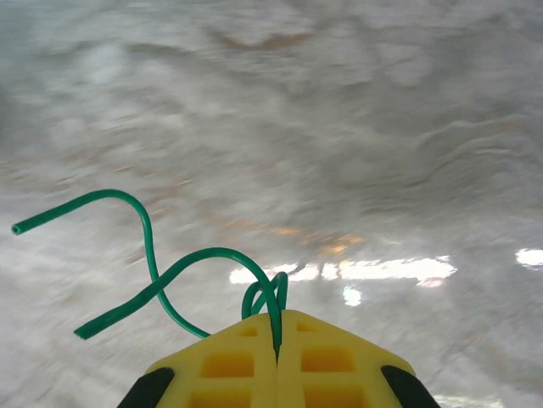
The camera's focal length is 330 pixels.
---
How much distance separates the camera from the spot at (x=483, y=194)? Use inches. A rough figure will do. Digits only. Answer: 4
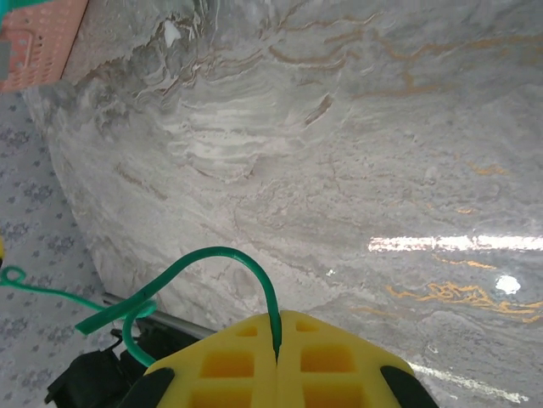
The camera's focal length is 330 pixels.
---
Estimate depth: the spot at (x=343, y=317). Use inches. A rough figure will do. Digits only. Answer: 9
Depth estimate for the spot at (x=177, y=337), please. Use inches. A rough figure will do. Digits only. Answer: 19
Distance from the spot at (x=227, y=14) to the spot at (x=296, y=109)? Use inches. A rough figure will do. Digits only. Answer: 3
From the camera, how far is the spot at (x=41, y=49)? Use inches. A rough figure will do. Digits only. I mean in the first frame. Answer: 6
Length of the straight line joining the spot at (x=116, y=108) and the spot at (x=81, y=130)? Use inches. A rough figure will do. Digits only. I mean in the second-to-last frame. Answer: 1
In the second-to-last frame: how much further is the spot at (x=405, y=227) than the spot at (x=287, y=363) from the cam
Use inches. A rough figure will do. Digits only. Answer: 2
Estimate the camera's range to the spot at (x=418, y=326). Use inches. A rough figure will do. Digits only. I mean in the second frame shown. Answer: 8
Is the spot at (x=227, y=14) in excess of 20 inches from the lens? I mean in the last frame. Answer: No
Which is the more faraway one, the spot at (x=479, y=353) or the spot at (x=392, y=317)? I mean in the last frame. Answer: spot at (x=392, y=317)
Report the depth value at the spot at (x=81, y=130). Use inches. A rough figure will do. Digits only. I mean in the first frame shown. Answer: 6
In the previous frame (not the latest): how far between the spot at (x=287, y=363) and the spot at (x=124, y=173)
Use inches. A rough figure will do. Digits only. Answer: 5
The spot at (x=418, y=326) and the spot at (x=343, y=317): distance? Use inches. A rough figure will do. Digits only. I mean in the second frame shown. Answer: 2
